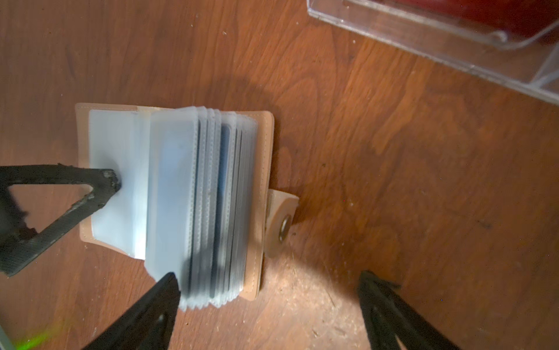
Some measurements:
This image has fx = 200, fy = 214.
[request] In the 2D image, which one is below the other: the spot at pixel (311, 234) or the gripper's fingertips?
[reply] the gripper's fingertips
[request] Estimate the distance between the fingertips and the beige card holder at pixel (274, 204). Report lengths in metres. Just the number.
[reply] 0.036
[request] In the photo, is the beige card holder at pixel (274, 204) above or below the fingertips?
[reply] above
